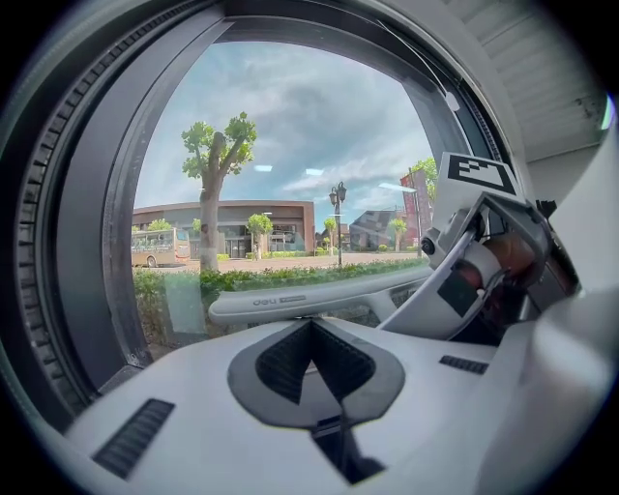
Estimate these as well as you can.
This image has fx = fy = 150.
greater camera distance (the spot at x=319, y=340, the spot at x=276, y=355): The spot at x=319, y=340
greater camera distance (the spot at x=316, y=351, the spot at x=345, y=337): The spot at x=316, y=351
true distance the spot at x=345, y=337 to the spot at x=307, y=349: 42 mm
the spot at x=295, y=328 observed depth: 91 mm
